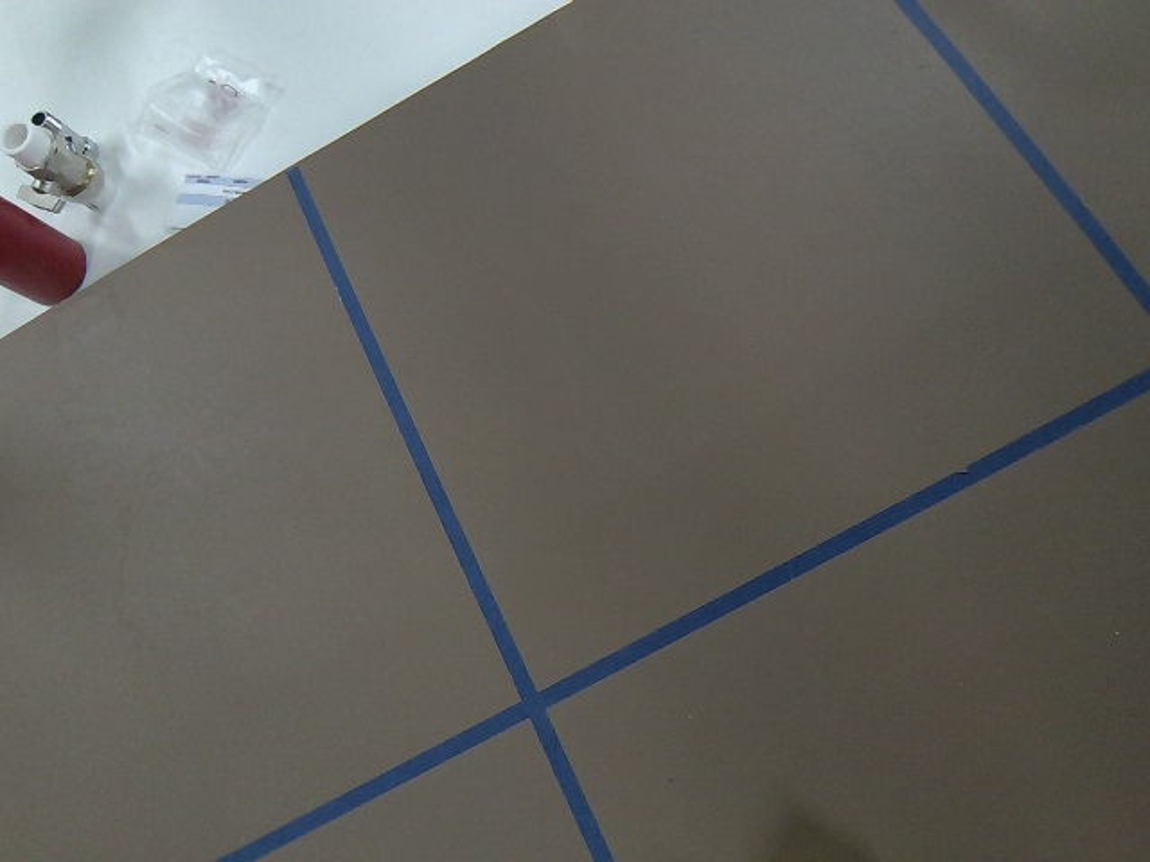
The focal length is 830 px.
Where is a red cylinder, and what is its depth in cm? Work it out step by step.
Position in the image: (42, 261)
Opposite edges: (13, 287), (49, 227)
Span in the image = sqrt((49 - 13)^2 + (287 - 227)^2) = 70 px
Real span ≈ 5.7 cm
Depth = focal length * real span / span in the image = 830 * 5.7 / 70 = 67.6 cm
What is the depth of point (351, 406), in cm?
53.3
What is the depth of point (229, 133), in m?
0.720
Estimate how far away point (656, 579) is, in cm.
47.0
